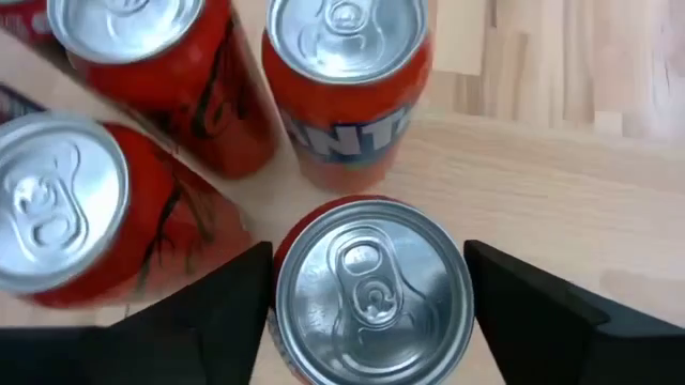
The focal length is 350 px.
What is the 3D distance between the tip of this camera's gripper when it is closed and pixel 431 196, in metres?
0.13

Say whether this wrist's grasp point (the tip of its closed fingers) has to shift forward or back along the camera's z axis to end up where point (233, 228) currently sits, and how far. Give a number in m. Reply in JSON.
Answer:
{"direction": "forward", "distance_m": 0.071}

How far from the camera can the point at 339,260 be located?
0.10 meters

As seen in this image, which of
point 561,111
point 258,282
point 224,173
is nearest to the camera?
point 258,282

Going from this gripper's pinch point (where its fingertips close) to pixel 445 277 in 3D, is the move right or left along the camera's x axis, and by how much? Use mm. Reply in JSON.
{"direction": "right", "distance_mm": 19}

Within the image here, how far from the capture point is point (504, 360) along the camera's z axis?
0.09 metres

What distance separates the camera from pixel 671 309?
8.19 inches

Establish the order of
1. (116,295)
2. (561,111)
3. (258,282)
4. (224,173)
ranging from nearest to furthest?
(258,282), (116,295), (224,173), (561,111)

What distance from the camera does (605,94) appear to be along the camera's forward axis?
288 millimetres

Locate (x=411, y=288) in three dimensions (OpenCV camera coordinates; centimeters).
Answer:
(2.0, 2.5, 9.5)

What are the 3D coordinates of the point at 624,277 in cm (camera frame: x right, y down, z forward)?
(17.6, 5.1, 21.3)

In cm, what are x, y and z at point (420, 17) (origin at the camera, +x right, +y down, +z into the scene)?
(2.7, -5.9, 11.5)

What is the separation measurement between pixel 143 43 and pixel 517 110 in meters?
0.27

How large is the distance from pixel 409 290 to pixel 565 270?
0.17m

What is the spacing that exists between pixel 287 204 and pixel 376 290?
14.0 cm

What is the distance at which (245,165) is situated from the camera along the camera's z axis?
0.21 m

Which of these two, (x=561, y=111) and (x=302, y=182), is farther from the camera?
(x=561, y=111)

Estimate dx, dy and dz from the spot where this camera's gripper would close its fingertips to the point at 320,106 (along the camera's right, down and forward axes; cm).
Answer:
(-1.7, -4.9, 1.0)

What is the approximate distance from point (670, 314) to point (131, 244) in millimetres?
287

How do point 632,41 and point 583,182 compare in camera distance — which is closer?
point 583,182

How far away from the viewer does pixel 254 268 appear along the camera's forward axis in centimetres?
8.7

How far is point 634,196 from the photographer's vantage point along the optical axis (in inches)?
8.81

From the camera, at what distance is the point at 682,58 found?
294 millimetres

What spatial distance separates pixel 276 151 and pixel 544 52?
0.25 metres

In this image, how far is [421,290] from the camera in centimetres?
9.5

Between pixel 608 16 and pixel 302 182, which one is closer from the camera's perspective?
pixel 302 182
